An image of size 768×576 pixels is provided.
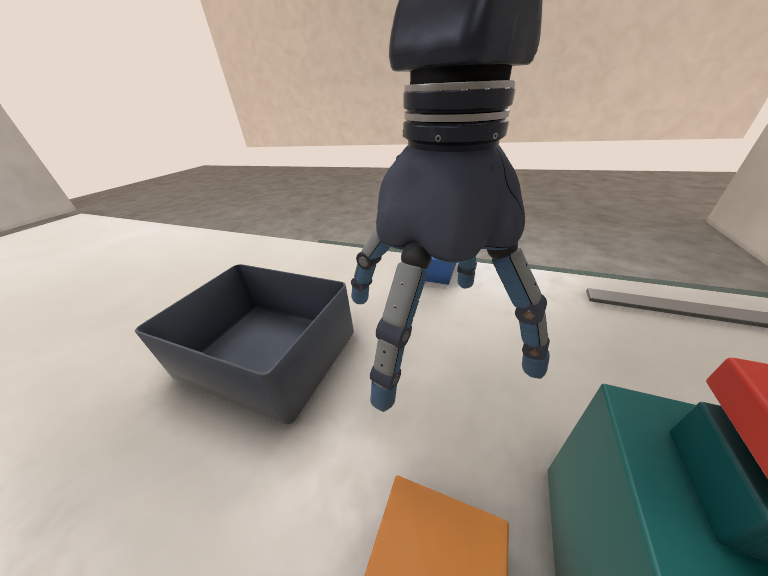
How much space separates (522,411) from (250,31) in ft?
39.161

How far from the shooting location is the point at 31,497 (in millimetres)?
261

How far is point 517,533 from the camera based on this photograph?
0.711 ft

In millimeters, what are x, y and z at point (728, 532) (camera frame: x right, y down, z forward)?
(137, 97, 108)

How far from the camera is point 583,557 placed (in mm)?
162

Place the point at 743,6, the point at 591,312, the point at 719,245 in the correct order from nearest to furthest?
the point at 591,312 < the point at 719,245 < the point at 743,6

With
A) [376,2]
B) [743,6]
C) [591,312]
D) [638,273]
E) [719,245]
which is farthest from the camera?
[376,2]

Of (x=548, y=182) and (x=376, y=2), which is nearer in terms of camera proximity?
(x=548, y=182)

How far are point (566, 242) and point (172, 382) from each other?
3033mm

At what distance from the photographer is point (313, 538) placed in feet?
0.730

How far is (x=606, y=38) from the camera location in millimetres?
5771

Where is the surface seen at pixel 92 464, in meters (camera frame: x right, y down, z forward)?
(-0.301, 0.182, 0.282)

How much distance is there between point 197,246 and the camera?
72.2 cm

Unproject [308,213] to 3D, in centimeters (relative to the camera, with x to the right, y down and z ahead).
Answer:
(-103.4, -102.0, 373.8)

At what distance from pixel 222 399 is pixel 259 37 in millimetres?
11589

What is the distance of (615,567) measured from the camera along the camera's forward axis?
0.132m

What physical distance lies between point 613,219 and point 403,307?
3.758 meters

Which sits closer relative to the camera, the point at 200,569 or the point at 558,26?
the point at 200,569

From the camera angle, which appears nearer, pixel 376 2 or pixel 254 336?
pixel 254 336

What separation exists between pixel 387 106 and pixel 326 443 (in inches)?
372.60

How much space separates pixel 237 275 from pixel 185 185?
689.7 centimetres

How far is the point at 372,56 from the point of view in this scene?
7.458 meters

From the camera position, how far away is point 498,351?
1.205ft
